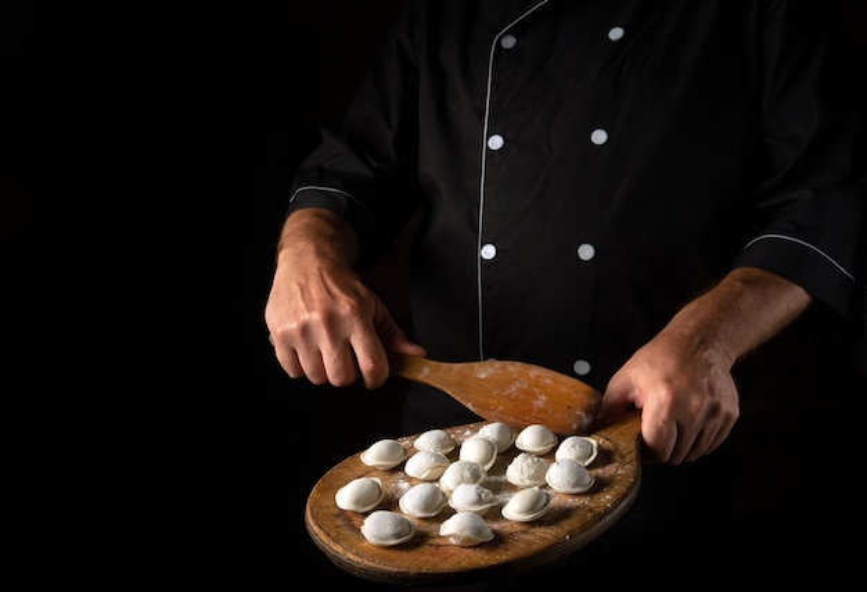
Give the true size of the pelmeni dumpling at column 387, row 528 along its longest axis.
approximately 41 mm
